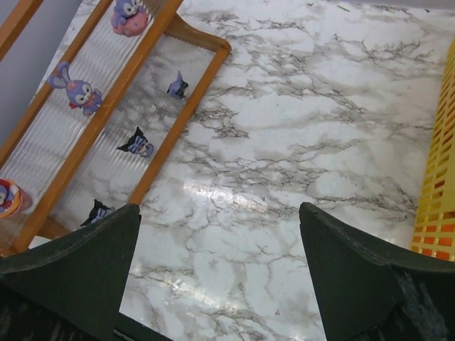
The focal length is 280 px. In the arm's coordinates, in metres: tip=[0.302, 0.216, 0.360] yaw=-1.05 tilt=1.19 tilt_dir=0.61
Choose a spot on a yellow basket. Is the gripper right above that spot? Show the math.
Yellow basket: pixel (434, 239)
Going straight down, the gripper lands at: (270, 243)
Offset right in the picture ≈ 0.202 m
Offset up in the picture ≈ -0.008 m
Picture right, in the arm's axes = (cos(yaw), sin(yaw)) = (cos(-1.05), sin(-1.05)) = (0.498, -0.867)
Picture up, in the arm's axes = (-sin(yaw), cos(yaw)) = (0.867, 0.498)
Move = offset right × picture right + offset up × picture up = 0.202 × (0.498, -0.867) + (-0.008) × (0.867, 0.498) = (0.094, -0.179) m
Target = tip + move = (0.302, 0.216) + (0.094, -0.179) = (0.396, 0.037) m
Distance to move = √(0.094² + (-0.179)²) = 0.202 m
Lined up (within 0.02 m)? 0.202 ≥ 0.02, so no
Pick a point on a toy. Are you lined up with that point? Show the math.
Toy: pixel (82, 97)
Going straight down, the gripper lands at: (270, 243)
Offset right in the picture ≈ -0.234 m
Offset up in the picture ≈ 0.192 m
Picture right, in the arm's axes = (cos(yaw), sin(yaw)) = (cos(-1.05), sin(-1.05)) = (0.498, -0.867)
Picture up, in the arm's axes = (-sin(yaw), cos(yaw)) = (0.867, 0.498)
Move = offset right × picture right + offset up × picture up = -0.234 × (0.498, -0.867) + 0.192 × (0.867, 0.498) = (0.050, 0.298) m
Target = tip + move = (0.302, 0.216) + (0.050, 0.298) = (0.352, 0.514) m
Distance to move = √(0.050² + 0.298²) = 0.302 m
Lined up (within 0.02 m)? 0.302 ≥ 0.02, so no
